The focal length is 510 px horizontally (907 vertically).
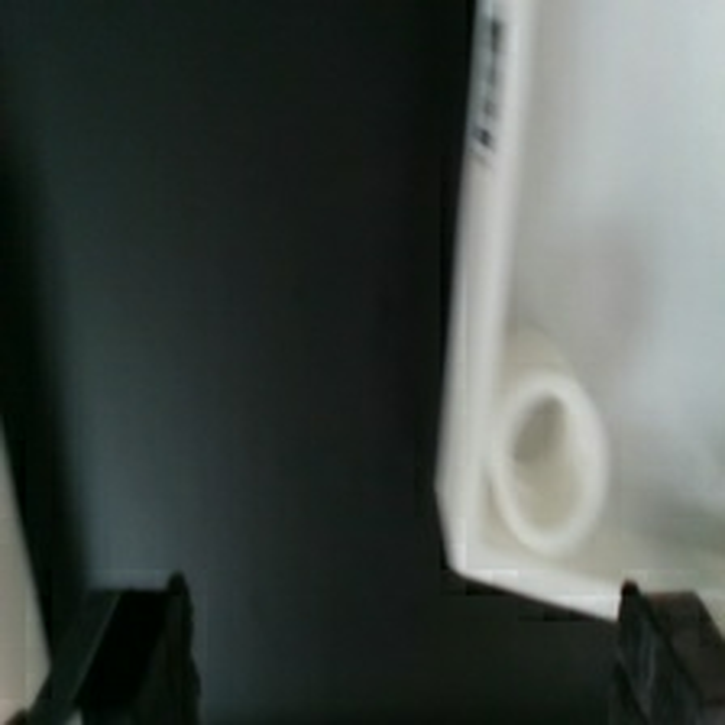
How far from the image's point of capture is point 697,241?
0.559 ft

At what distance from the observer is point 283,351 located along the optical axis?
18.2cm

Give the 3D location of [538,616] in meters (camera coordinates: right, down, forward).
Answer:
(0.067, 0.057, 0.200)

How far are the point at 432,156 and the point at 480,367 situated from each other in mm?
45

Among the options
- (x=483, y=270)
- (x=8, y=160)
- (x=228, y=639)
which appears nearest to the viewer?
(x=483, y=270)

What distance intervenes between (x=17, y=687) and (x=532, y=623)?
19.7 cm

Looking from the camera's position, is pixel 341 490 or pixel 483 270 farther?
pixel 341 490

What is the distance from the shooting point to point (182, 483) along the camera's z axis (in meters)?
0.19

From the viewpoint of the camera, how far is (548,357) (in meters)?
0.16

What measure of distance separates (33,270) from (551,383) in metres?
0.17

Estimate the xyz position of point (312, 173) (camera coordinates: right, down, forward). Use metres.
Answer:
(-0.018, -0.034, 0.170)

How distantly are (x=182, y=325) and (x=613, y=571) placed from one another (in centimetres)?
15.4

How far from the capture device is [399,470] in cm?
19.0

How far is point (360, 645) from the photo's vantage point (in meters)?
0.20

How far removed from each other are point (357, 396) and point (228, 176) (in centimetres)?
6.2

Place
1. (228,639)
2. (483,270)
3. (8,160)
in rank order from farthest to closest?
(228,639) > (8,160) > (483,270)

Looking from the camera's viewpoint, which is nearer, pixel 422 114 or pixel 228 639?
pixel 422 114

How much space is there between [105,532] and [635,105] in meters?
0.20

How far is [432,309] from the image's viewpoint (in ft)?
0.58

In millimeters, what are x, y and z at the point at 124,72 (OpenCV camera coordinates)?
(-78, -51, 165)

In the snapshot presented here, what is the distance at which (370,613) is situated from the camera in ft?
0.66

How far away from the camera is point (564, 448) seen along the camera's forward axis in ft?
0.56

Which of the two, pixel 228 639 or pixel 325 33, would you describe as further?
pixel 228 639
